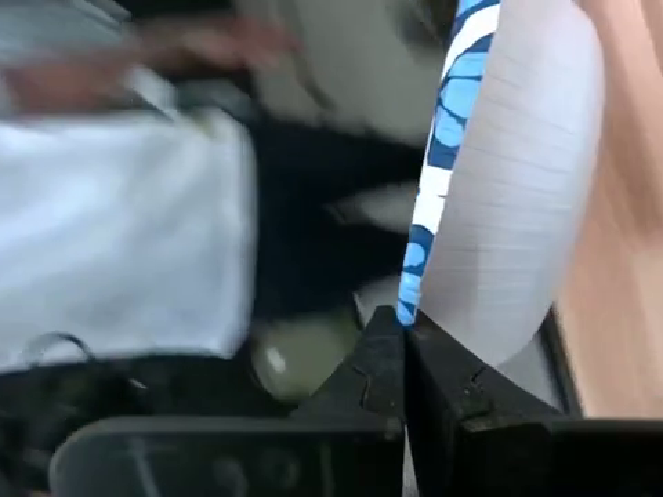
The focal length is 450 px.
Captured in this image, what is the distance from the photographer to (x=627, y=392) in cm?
19.0

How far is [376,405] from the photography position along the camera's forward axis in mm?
62

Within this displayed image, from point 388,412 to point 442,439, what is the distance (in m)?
0.013

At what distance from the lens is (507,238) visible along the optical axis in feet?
0.351

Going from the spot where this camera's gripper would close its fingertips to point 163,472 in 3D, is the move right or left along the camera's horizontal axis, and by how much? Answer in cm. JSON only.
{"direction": "left", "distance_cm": 3.1}

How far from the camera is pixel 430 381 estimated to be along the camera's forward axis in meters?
0.072

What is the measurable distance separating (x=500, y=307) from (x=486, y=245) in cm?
2.2

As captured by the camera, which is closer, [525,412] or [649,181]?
[525,412]

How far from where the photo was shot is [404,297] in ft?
0.317

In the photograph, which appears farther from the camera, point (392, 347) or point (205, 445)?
point (392, 347)

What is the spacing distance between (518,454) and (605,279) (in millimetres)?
183

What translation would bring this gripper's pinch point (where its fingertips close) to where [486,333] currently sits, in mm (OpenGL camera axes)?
(24, -4, -11)

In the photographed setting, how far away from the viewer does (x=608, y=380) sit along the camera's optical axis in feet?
0.647

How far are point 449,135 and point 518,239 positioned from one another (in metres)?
0.037

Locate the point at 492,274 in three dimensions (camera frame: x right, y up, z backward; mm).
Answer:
(40, -6, -110)

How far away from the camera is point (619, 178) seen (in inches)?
6.98

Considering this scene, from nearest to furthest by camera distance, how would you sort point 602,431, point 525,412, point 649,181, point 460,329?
point 602,431 < point 525,412 < point 460,329 < point 649,181

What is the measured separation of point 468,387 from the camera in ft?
0.216

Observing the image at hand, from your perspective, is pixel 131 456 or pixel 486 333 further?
pixel 486 333

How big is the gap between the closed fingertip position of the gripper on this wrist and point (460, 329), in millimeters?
16

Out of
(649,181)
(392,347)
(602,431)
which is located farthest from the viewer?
(649,181)

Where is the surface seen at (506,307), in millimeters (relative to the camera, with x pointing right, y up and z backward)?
(47, -16, -118)

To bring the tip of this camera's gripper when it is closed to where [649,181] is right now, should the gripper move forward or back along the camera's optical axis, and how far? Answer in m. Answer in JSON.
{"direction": "forward", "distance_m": 0.060}

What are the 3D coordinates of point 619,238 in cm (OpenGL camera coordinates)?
(12.3, 0.4, -18.4)

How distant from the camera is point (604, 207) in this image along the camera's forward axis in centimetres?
18.5

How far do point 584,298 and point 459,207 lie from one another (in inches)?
5.64

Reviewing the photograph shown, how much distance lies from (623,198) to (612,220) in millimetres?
11
